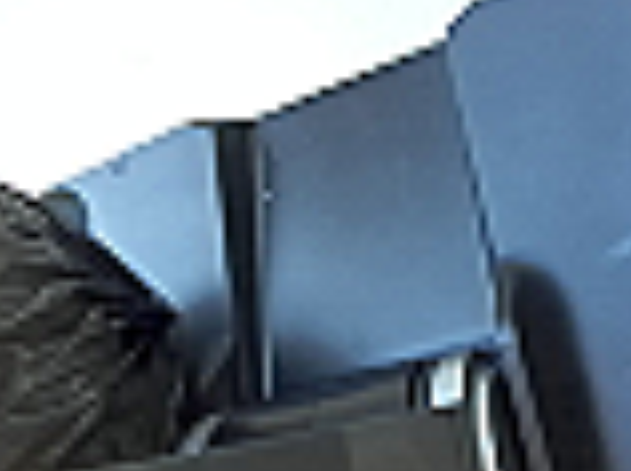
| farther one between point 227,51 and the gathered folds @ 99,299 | point 227,51 |
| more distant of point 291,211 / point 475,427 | point 291,211 |
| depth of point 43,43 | 105.2cm |
